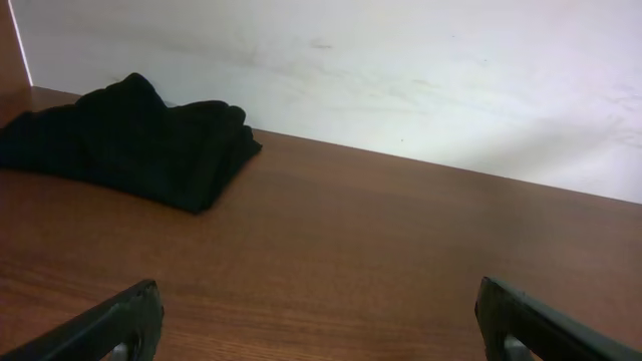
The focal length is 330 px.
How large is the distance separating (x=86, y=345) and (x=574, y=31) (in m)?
0.703

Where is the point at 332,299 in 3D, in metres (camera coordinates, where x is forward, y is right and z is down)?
(0.308, 0.009, 0.112)

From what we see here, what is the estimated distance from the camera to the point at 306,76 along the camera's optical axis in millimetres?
583

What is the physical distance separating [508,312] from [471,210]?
0.469m

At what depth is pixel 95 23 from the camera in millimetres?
562

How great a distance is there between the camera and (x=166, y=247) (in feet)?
1.069

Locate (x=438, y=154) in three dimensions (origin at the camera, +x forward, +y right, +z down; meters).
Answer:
(0.639, 0.227, -0.052)

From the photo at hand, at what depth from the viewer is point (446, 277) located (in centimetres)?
36.4

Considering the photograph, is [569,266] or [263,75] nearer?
[569,266]

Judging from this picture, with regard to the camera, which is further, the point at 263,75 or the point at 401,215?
the point at 263,75

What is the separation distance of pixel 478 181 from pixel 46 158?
0.668 meters

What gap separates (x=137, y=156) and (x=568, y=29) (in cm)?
68.1

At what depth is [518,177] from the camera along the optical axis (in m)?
0.651

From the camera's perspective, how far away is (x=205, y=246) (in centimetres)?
33.8

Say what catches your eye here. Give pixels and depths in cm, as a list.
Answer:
- pale wall (402, 69): 56.7 cm
- black garment (131, 140): 44.8 cm

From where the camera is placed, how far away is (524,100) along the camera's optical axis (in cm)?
57.9

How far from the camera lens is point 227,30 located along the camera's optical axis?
0.555 metres

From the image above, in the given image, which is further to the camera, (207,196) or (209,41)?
(209,41)
